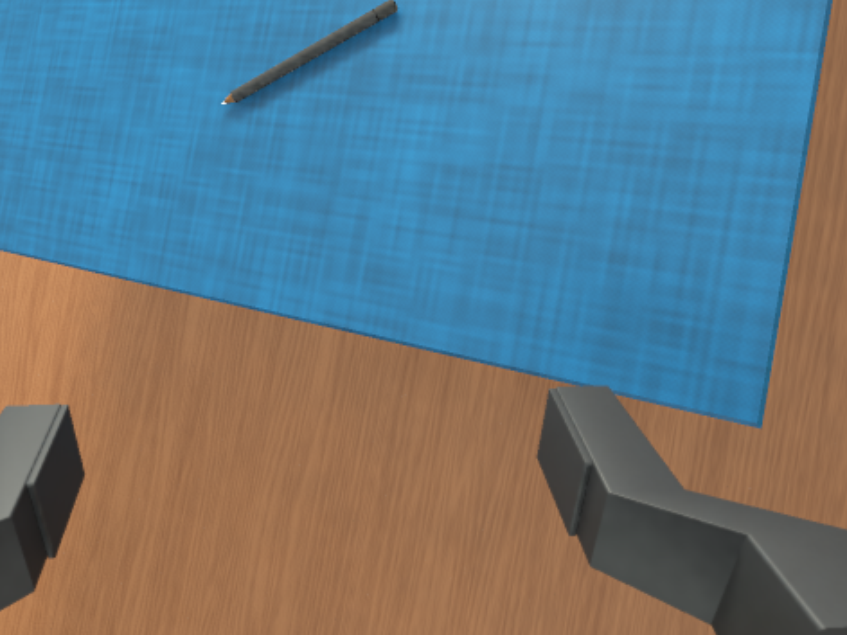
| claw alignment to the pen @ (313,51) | 0.6 cm to the right, then 0.0 cm up |
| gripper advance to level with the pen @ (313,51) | 29.2 cm |
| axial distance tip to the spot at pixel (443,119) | 24.2 cm |
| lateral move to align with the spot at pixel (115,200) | 12.0 cm to the left |
